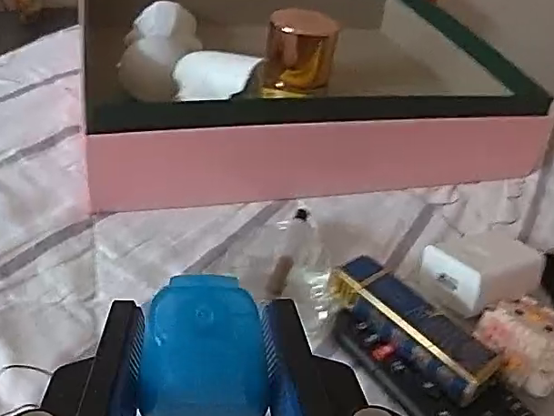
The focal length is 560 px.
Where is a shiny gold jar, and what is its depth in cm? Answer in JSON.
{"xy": [302, 53], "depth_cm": 35.1}
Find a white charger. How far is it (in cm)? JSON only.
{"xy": [475, 267], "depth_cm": 22.1}
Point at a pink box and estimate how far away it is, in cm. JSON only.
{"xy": [316, 157], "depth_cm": 28.0}
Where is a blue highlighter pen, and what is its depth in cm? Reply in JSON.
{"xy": [204, 390], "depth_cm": 9.6}
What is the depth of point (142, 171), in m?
0.266
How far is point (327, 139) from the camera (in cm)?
27.5
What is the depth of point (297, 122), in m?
0.266
